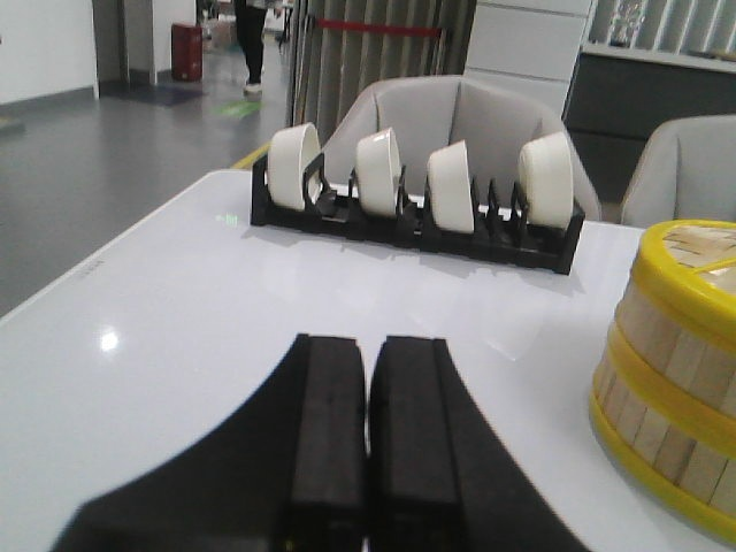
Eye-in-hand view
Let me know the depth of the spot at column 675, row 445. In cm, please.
35.5
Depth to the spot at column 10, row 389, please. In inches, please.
15.3
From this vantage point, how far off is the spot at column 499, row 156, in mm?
997
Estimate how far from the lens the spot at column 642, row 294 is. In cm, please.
38.5
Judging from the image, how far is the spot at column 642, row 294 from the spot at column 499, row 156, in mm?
644
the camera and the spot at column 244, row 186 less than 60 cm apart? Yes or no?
No
